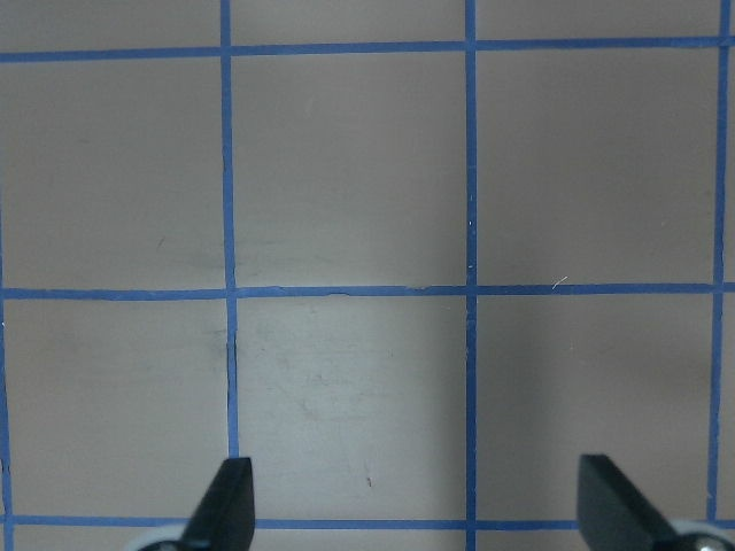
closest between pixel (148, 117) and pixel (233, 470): Pixel (233, 470)
